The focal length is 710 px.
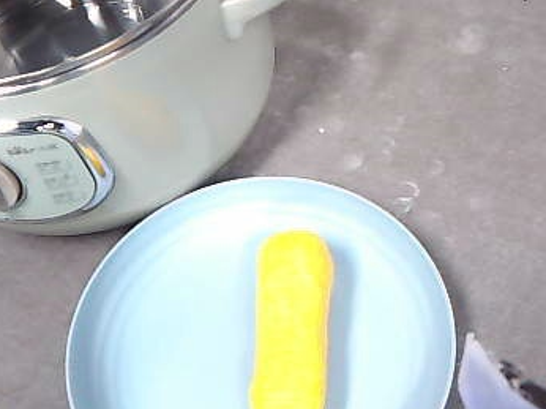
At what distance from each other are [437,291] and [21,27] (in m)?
0.331

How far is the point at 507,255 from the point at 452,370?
8.7 cm

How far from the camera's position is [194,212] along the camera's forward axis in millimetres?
417

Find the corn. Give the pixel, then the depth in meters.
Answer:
(291, 356), 0.337 meters

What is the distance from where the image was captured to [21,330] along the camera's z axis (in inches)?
16.02

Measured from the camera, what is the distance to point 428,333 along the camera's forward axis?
1.185ft

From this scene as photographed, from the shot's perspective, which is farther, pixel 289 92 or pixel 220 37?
pixel 289 92

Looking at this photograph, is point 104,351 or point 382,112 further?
point 382,112

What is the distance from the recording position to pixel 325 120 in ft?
1.546

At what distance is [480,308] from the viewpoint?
377mm

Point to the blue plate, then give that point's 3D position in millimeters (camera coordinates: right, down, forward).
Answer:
[138, 378], at (-71, 92, 370)

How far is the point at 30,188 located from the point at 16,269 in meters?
0.091

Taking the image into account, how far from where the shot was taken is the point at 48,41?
19.41 inches

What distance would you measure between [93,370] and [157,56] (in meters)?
0.166

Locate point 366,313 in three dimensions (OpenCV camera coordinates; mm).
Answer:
(50, 58, 378)

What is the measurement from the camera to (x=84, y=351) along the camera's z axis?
37.2cm

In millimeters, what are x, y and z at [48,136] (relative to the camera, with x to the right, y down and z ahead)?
(-109, -33, 342)

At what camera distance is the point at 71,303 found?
414 millimetres
